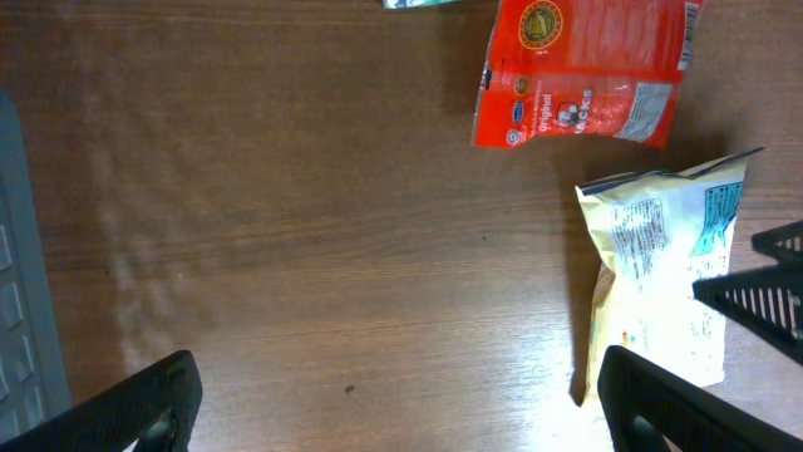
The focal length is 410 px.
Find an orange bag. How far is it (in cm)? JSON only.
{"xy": [586, 63], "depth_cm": 26.6}
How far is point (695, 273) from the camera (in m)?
0.34
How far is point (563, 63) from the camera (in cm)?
26.4
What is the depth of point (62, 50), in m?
0.27
